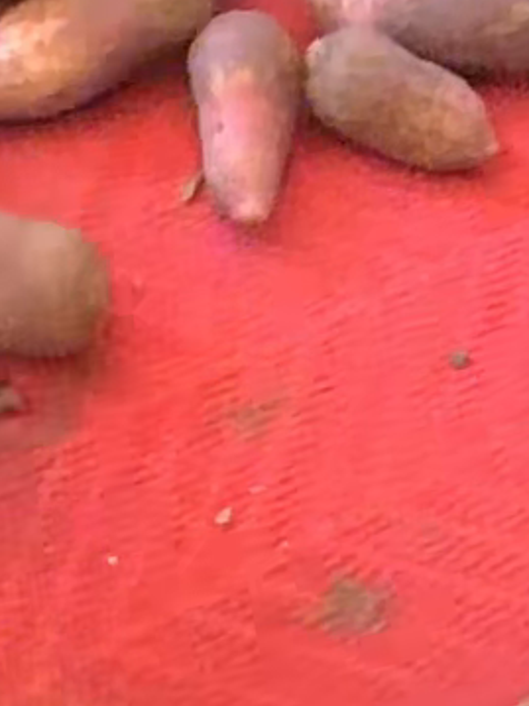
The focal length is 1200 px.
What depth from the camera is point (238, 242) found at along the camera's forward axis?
2.157ft

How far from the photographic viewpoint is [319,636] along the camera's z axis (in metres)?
0.58

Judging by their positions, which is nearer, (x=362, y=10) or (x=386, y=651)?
(x=386, y=651)

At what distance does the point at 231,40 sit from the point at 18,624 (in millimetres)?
314

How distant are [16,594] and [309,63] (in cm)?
31.5

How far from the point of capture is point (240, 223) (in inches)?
25.60

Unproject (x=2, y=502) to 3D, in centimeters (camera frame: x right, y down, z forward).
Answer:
(-12.9, 7.3, 59.9)

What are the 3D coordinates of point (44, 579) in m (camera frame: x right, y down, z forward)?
(-0.106, 0.107, 0.585)

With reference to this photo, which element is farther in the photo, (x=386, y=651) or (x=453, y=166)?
(x=453, y=166)

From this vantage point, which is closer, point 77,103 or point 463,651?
point 463,651

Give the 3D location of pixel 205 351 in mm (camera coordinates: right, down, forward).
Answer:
(-31, -2, 635)

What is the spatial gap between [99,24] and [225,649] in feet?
1.07

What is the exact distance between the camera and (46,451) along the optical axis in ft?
1.99

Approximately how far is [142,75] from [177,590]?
270mm

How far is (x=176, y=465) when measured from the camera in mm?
609

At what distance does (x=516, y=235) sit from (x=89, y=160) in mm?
240

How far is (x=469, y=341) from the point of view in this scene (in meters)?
0.65

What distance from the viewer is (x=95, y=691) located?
22.21 inches

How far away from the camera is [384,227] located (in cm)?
66.7

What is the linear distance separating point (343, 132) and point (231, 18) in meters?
0.09

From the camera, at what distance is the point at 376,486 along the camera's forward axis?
2.005 feet
